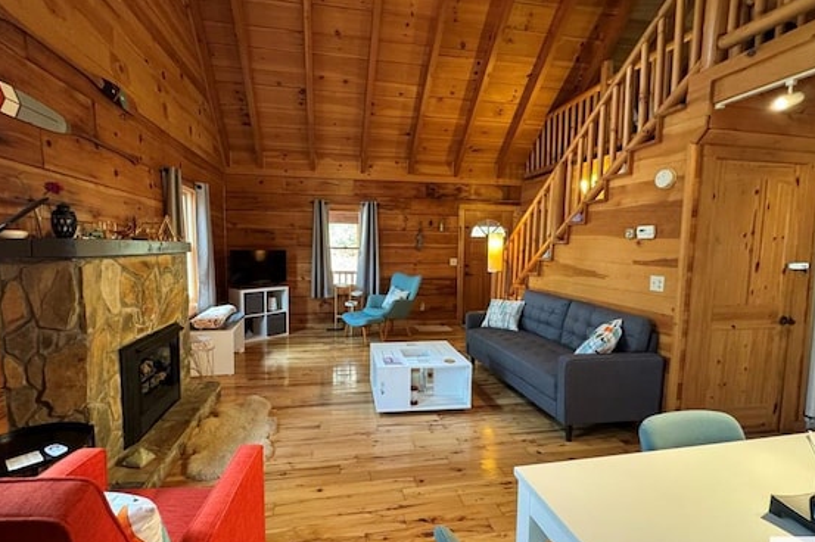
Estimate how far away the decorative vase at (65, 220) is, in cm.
197.0
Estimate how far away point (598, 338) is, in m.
3.03
